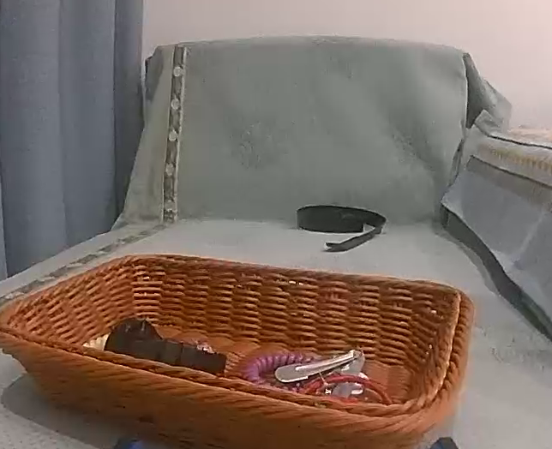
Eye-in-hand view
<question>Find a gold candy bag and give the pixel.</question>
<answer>not in this picture</answer>
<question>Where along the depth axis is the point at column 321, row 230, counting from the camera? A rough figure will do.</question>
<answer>106 centimetres</answer>
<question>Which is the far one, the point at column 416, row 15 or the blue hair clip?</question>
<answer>no blue hair clip in this image</answer>
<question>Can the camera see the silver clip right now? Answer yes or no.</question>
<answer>yes</answer>
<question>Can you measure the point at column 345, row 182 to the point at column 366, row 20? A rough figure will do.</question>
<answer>48 centimetres</answer>
